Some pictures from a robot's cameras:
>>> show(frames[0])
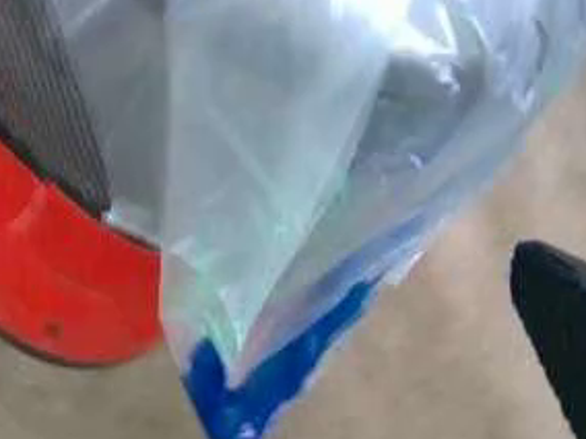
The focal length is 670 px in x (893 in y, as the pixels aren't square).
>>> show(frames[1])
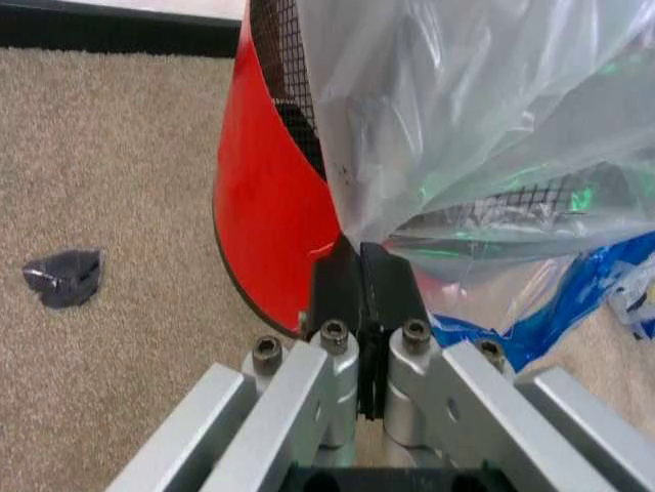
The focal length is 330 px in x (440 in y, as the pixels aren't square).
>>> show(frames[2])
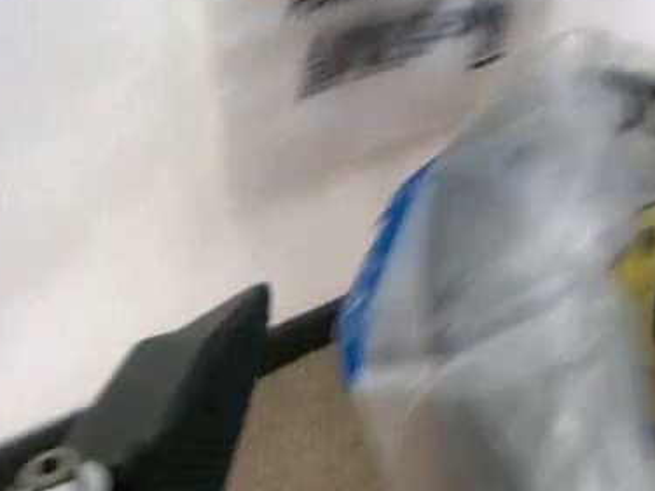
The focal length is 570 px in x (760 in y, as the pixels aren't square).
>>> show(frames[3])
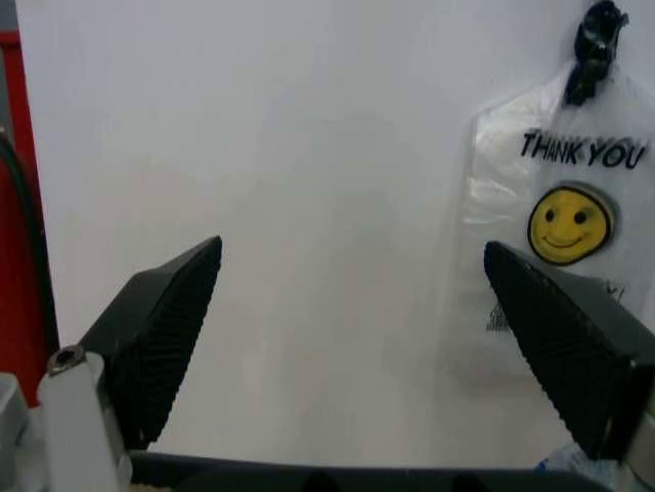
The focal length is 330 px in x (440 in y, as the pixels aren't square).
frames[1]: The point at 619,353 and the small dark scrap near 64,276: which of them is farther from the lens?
The point at 619,353.
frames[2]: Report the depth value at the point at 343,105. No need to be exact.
47 cm.
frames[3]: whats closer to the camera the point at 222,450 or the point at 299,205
The point at 299,205.
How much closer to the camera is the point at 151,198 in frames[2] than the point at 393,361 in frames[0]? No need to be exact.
16 cm.
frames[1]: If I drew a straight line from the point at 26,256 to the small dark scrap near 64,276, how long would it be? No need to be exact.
4 cm.
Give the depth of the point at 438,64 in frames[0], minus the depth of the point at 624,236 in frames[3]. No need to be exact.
-34 cm.
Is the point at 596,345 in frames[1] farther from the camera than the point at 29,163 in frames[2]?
Yes.
